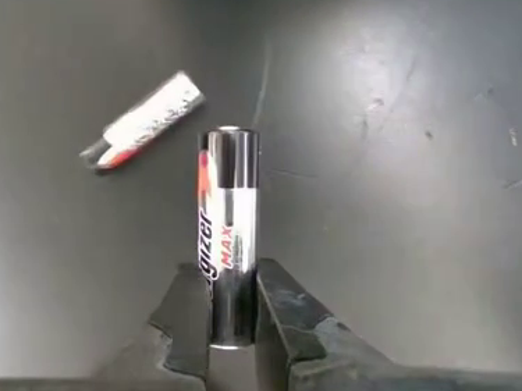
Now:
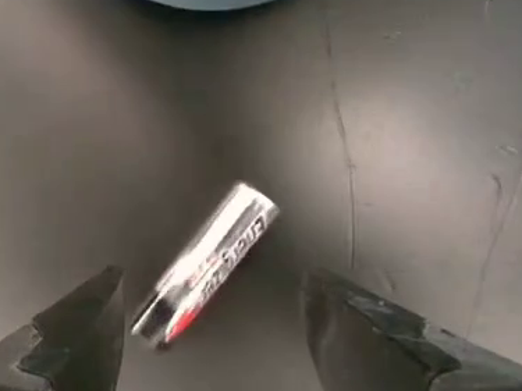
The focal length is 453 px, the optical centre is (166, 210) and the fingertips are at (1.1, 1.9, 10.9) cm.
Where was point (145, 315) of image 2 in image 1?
[93, 147]
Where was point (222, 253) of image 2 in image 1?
[155, 118]
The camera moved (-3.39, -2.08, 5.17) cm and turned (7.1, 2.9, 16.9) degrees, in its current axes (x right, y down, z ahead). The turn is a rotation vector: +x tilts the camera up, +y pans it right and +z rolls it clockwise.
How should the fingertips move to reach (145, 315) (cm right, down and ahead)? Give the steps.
In image 1: (93, 147)
Lens distortion: small
With the camera's turn undone = (93, 147) rotated by (-7.1, -2.9, -16.9) degrees = (63, 230)
Shift in y = 230 − 315 = -85 px
Pixels from centre = 230 − 210 = 20 px
Depth = (focal length × move down − pixels from centre × move ahead) / shift = (453 × (-2.08) − 20 × 5.17) / (-85) = (-942.24 − 103.4) / (-85) = -1045.64 / (-85) = 12.3 cm
Right of the camera = (x − centre x) × depth / focal length = (145 − 166) × 12.3 / 453 = -0.6 cm
Down from the camera = (y − centre y) × depth / focal length = (315 − 210) × 12.3 / 453 = 2.9 cm
From the fingertips = (right, down, depth) − fingertips = (-0.6, 2.9, 12.3) − (1.1, 1.9, 10.9) = (-1.7, 1.0, 1.4) cm
Between the fingers? maybe
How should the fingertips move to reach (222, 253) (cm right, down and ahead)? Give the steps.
In image 1: (155, 118)
Lens distortion: small
With the camera's turn undone = (155, 118) rotated by (-7.1, -2.9, -16.9) degrees = (115, 185)
Shift in x = 115 − 222 = -107 px
Pixels from centre = 115 − 166 = -51 px
Depth = (focal length × move right − pixels from centre × move ahead) / shift = (453 × (-3.39) − (-51) × 5.17) / (-107) = (-1535.67 − (-263.67)) / (-107) = -1272 / (-107) = 11.9 cm
Right of the camera = (x − centre x) × depth / focal length = (222 − 166) × 11.9 / 453 = 1.5 cm
Down from the camera = (y − centre y) × depth / focal length = (253 − 210) × 11.9 / 453 = 1.1 cm
From the fingertips = (right, down, depth) − fingertips = (1.5, 1.1, 11.9) − (1.1, 1.9, 10.9) = (0.4, -0.8, 1.0) cm
Between the fingers? maybe
